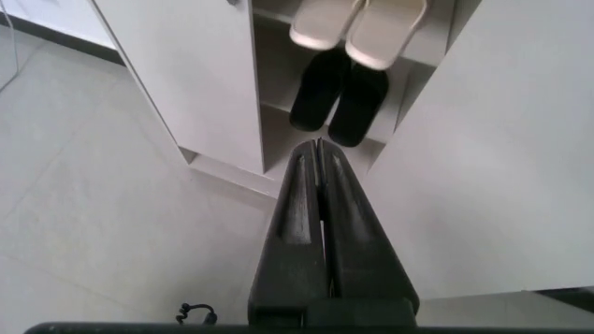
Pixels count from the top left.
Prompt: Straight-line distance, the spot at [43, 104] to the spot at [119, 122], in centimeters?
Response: 30.8 cm.

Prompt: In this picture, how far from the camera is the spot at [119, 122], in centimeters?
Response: 107.7 cm.

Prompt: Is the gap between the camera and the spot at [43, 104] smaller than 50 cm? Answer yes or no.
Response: No.

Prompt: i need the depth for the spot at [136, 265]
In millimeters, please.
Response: 891 mm.

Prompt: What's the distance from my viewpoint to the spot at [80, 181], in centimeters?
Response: 97.2 cm.

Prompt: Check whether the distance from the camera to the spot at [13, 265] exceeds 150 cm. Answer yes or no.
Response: No.

